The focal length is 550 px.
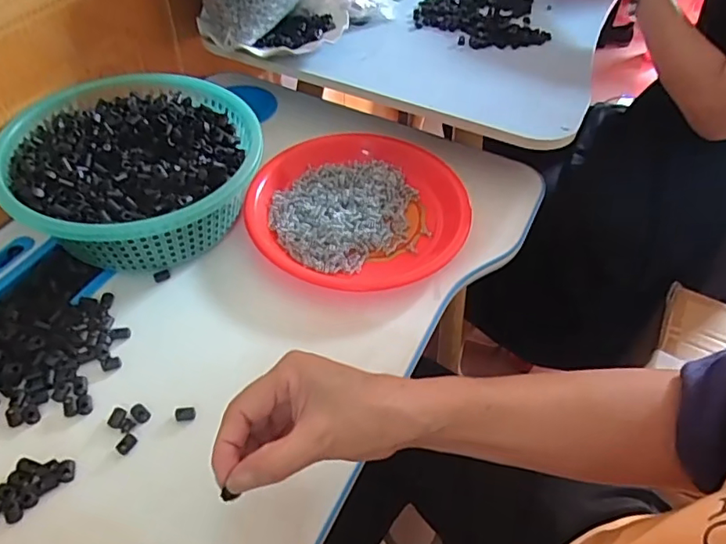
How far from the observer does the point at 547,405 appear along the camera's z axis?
0.359 metres

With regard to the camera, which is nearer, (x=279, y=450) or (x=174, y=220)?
(x=279, y=450)

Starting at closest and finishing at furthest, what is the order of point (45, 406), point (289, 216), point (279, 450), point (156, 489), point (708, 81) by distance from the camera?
point (279, 450)
point (156, 489)
point (45, 406)
point (289, 216)
point (708, 81)

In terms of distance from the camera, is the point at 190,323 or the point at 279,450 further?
the point at 190,323

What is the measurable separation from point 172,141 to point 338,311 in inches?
9.82

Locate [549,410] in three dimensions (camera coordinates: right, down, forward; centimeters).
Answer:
(12.1, 9.0, 35.8)

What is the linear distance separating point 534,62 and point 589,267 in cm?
30.7

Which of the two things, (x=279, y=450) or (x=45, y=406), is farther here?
(x=45, y=406)

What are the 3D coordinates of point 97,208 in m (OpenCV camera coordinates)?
(-0.235, -0.056, 0.488)

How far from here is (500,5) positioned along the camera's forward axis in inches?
33.35

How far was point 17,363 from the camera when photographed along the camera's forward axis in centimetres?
45.8

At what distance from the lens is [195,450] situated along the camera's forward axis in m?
0.424

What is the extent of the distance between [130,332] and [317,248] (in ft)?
0.615

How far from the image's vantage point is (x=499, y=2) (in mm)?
850

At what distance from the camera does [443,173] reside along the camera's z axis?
2.024 feet

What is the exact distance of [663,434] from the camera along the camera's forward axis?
1.213 feet

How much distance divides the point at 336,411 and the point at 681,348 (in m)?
0.607

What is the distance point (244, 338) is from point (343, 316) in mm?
90

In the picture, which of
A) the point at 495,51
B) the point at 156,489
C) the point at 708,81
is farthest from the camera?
the point at 495,51

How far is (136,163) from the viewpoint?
544mm

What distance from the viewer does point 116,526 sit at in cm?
39.1

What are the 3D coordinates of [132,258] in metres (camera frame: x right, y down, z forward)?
(-0.213, -0.013, 0.510)

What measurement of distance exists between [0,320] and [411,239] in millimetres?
391
